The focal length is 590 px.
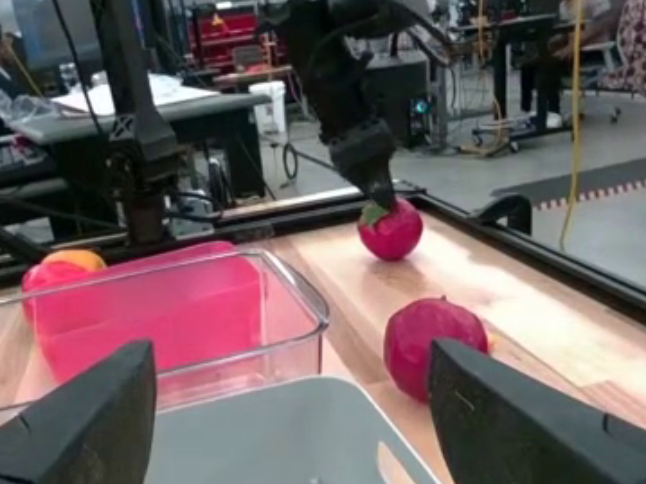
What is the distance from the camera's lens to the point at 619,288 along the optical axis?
0.51 meters

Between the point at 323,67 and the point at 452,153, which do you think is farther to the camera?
the point at 452,153

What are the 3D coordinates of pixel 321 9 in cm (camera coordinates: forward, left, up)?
(52.7, 0.4, 20.3)

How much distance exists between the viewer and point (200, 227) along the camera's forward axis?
77.4cm

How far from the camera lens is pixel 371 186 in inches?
22.43

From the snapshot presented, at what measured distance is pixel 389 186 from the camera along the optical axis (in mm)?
578

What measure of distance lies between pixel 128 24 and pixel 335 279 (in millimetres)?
376

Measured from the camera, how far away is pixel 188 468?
0.28 m

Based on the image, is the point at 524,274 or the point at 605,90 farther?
the point at 605,90

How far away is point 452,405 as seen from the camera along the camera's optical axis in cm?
9.8

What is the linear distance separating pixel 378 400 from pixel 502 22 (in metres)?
4.66

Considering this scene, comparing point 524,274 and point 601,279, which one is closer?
point 601,279

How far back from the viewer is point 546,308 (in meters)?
0.52

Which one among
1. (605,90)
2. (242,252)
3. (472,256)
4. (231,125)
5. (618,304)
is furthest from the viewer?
(605,90)

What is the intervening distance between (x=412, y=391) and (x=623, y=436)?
1.075ft

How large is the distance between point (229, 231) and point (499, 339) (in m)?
0.40

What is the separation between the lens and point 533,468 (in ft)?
0.25

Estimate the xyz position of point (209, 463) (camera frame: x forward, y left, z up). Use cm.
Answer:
(28.1, 5.7, -11.1)

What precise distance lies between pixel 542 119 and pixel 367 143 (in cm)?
465.5

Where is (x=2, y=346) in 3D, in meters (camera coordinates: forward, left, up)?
(0.528, 0.315, -0.102)

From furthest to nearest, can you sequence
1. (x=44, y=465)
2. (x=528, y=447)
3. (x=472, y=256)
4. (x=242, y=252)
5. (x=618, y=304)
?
(x=472, y=256) → (x=618, y=304) → (x=242, y=252) → (x=528, y=447) → (x=44, y=465)

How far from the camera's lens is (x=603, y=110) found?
5791 millimetres

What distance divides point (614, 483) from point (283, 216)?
2.452 feet
